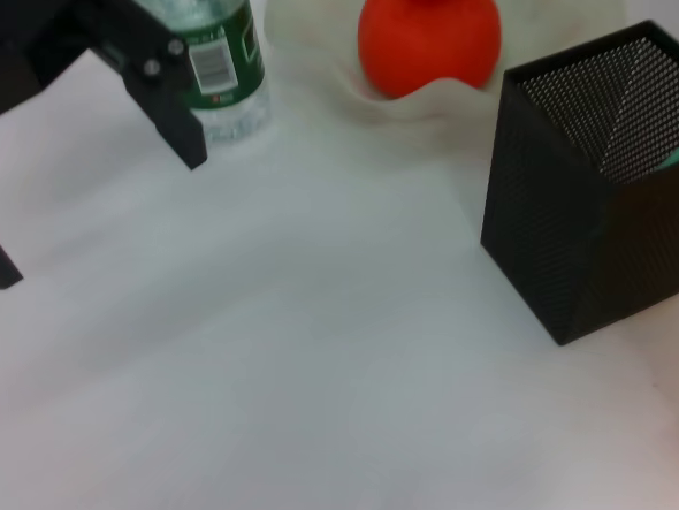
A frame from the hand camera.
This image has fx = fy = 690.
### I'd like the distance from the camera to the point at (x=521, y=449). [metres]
~0.295 m

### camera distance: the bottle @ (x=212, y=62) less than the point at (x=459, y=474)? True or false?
False

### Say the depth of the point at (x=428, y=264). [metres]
~0.357 m

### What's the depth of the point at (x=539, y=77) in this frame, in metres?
~0.284 m

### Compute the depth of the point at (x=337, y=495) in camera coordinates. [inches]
~11.4 in

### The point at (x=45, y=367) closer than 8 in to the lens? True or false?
False

